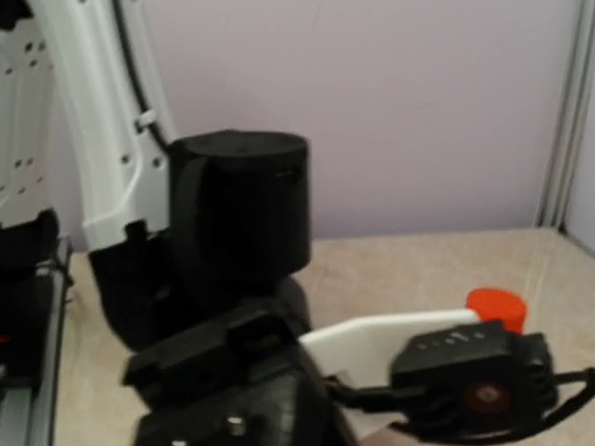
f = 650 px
point [111, 378]/point [147, 392] farther from lens:
Point [111, 378]
camera depth of point [461, 227]:
99.7 cm
point [147, 392]–point [93, 384] distance:
36.5 cm
point [111, 378] / point [260, 145] distance:
35.9 cm
point [269, 126] z distance from camera:
84.5 cm
point [536, 365] depth (from camera):
19.4 cm
